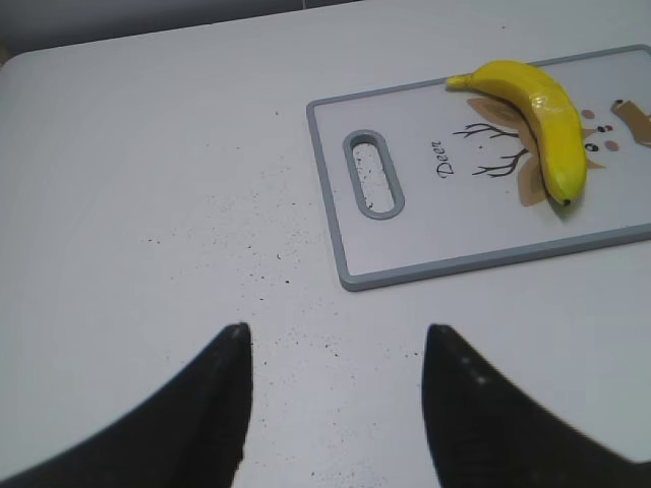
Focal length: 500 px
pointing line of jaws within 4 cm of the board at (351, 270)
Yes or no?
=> no
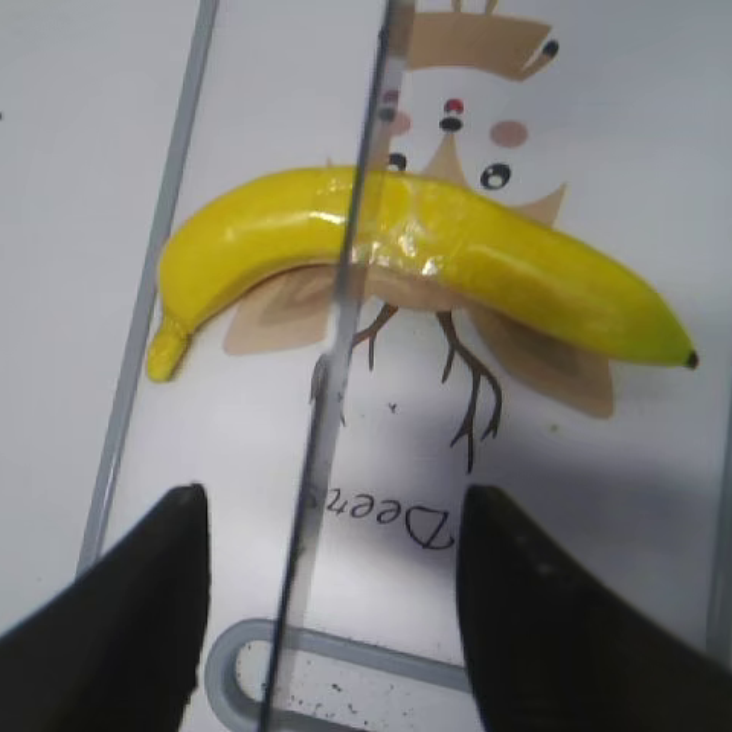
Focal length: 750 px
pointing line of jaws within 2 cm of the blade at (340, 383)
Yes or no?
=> no
